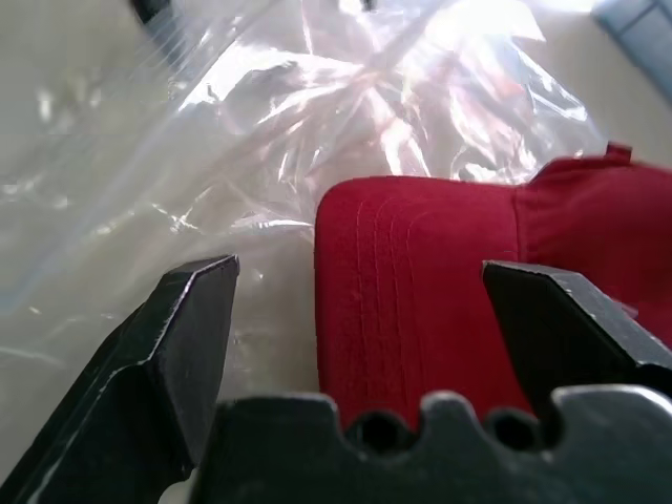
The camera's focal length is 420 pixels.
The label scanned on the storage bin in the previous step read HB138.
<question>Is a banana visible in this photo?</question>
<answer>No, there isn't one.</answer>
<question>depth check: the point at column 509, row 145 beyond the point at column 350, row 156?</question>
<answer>yes</answer>
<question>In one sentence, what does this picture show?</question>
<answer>A dark gripper is positioned over a red cap, with clear shiny plastic lying on a pale surface beside it.</answer>
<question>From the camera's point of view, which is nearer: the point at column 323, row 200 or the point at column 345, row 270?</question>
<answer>The point at column 345, row 270.</answer>
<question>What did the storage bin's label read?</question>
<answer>The storage bin's label read HB138.</answer>
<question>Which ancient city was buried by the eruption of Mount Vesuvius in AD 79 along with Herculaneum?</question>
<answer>Pompeii</answer>
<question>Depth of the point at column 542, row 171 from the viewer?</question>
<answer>Approximately 17.5 centimetres.</answer>
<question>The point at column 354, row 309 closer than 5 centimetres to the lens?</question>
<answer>no</answer>
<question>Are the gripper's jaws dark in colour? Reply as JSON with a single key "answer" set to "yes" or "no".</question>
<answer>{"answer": "yes"}</answer>
